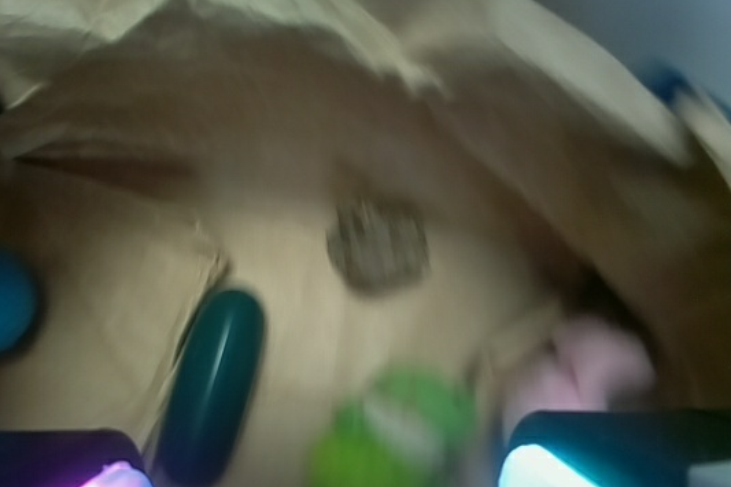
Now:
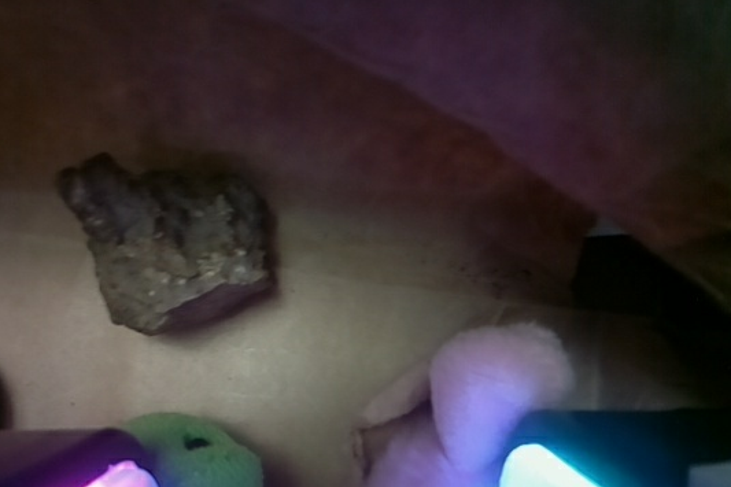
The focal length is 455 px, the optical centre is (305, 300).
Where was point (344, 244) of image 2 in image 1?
[457, 253]
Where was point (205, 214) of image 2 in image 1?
[403, 234]
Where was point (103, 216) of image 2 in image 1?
[366, 231]
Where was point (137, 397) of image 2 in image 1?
[342, 325]
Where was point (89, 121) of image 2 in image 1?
[335, 173]
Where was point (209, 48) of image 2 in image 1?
[414, 149]
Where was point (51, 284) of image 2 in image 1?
[297, 259]
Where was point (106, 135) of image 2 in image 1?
[341, 181]
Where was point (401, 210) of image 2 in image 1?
[489, 238]
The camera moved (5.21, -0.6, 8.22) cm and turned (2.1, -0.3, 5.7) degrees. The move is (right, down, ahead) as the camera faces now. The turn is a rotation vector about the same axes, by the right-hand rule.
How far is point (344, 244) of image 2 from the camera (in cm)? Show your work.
In image 1: (457, 253)
Lens distortion: small
Without the rotation = (457, 253) rotated by (-2.1, 0.3, -5.7) degrees = (454, 255)
Parallax in x = 454 - 344 = 110 px
Pixels from centre = 454 - 305 = 149 px
Depth = (focal length × move right - pixels from centre × move ahead) / parallax = (455 × 5.21 - 149 × 8.22) / 110 = (2370.55 - 1224.78) / 110 = 1145.77 / 110 = 10.4 cm
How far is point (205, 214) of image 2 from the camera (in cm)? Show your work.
In image 1: (403, 234)
Lens distortion: small
Without the rotation = (403, 234) rotated by (-2.1, 0.3, -5.7) degrees = (399, 241)
Parallax in x = 399 - 205 = 194 px
Pixels from centre = 399 - 305 = 94 px
Depth = (focal length × move right - pixels from centre × move ahead) / parallax = (455 × 5.21 - 94 × 8.22) / 194 = (2370.55 - 772.68) / 194 = 1597.87 / 194 = 8.2 cm
